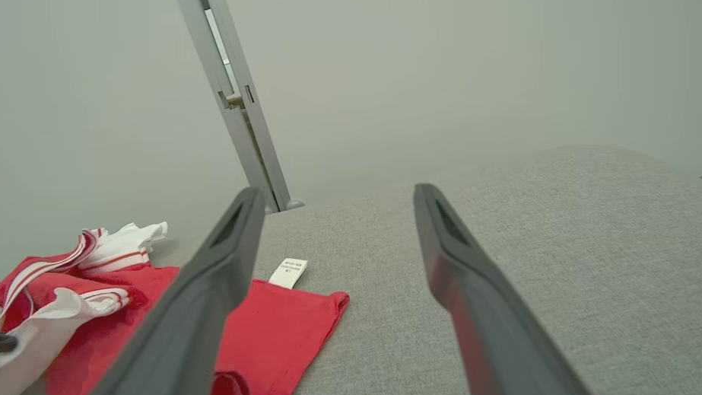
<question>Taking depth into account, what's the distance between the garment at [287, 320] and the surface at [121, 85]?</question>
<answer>63.7 centimetres</answer>
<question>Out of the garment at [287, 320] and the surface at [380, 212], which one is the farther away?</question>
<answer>The surface at [380, 212]</answer>
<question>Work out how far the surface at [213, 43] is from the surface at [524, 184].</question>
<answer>58.1 centimetres</answer>
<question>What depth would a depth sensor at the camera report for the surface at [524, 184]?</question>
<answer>43.9 centimetres</answer>
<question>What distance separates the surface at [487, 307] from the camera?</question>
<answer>7.8 centimetres</answer>
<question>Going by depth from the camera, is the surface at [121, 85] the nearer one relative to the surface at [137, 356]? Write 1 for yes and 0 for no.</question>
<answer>0</answer>
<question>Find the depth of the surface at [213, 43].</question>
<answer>67.2 centimetres</answer>
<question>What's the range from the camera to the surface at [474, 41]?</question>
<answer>69.4 centimetres</answer>
